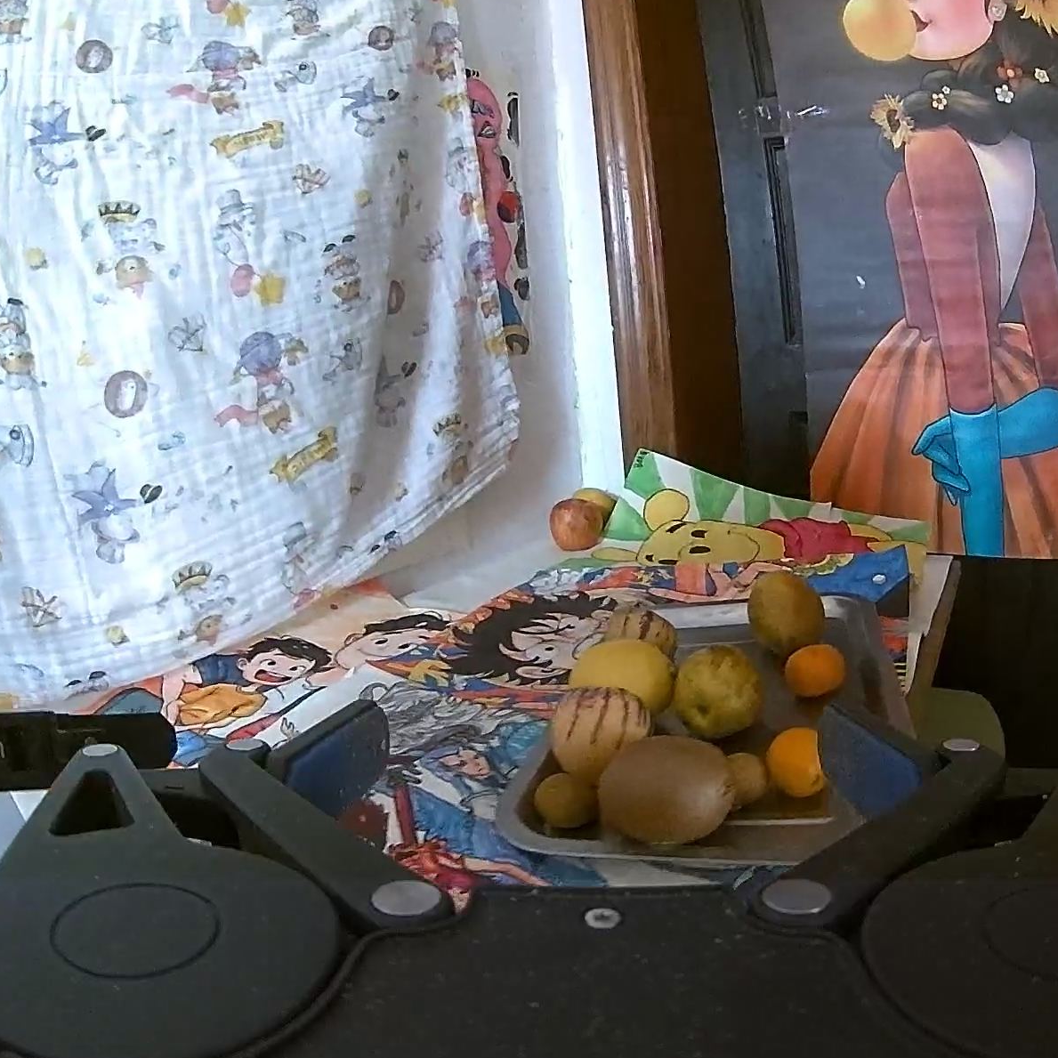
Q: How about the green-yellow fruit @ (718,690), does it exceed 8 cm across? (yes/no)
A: no
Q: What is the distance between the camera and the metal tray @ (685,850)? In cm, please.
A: 25.3 cm
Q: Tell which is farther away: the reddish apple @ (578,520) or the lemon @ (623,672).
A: the reddish apple
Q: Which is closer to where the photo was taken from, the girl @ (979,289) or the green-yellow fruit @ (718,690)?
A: the green-yellow fruit
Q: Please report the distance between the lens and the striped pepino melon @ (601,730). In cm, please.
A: 31.6 cm
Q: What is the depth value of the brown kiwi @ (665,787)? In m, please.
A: 0.262 m
